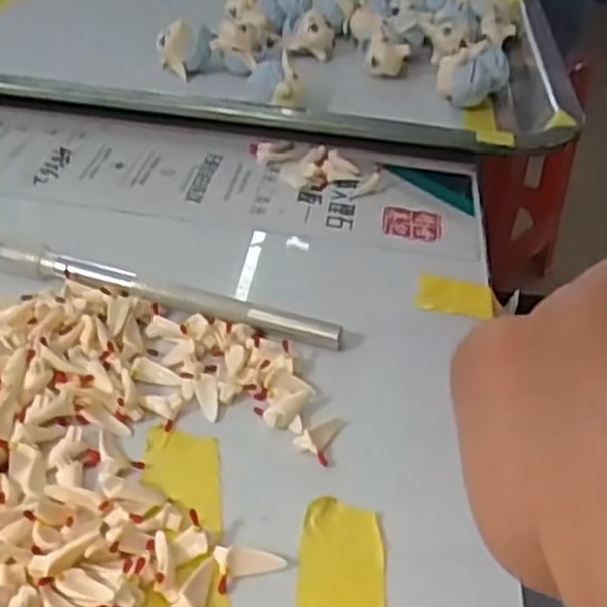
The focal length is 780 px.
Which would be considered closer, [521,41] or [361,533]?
[361,533]

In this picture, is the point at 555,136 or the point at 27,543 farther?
the point at 555,136

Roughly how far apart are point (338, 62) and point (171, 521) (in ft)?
1.01

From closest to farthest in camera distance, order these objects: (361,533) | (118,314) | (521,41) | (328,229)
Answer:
(361,533) < (118,314) < (328,229) < (521,41)

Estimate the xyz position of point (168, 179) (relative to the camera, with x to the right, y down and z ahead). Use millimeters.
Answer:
(-57, -52, 325)

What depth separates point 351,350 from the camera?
0.812 feet

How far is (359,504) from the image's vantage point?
0.651 feet

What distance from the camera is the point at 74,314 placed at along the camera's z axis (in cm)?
23.0

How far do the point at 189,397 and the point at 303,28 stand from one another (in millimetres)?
265

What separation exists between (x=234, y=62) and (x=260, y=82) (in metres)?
0.03

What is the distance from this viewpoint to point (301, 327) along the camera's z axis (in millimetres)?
245

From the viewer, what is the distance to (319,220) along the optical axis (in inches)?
12.10

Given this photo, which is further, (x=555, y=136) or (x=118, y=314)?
(x=555, y=136)

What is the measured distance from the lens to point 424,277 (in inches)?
11.00

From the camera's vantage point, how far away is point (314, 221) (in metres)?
0.31

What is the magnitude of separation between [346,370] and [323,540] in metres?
0.07

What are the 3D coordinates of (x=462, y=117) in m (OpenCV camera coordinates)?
(0.079, -0.093, 0.401)

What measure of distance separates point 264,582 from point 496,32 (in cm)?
38.3

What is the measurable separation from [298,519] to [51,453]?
0.213 feet

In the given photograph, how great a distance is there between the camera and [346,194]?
32.5 cm

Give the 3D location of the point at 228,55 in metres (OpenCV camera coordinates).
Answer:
(-0.038, -0.124, 0.394)

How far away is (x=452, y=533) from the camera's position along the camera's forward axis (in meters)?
0.19

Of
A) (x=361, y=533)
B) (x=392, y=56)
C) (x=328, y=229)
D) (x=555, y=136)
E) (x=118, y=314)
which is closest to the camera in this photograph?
(x=361, y=533)
